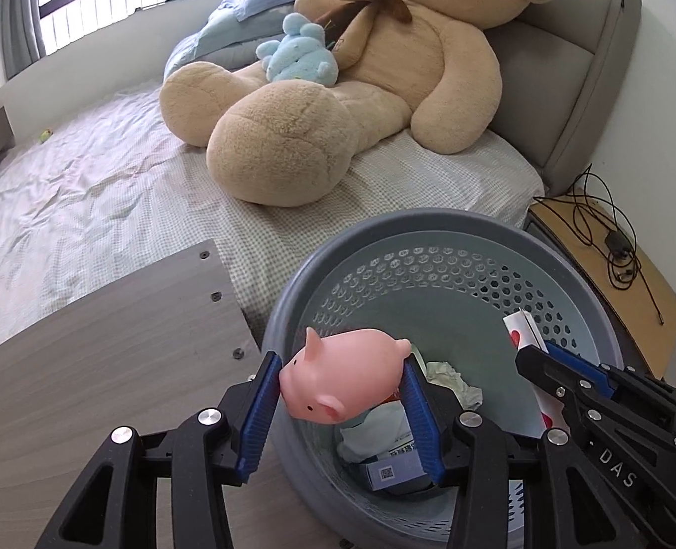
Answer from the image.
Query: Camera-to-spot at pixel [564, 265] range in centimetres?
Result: 20.9 cm
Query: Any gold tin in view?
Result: no
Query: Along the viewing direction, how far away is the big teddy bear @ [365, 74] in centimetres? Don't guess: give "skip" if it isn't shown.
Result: 60.4 cm
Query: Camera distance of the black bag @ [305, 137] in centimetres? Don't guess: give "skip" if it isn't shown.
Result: skip
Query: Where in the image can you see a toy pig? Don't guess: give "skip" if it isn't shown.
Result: [340, 378]
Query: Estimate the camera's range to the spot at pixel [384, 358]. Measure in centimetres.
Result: 10.6 cm
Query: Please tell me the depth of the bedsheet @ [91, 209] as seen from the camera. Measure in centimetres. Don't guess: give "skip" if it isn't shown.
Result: 43.7 cm
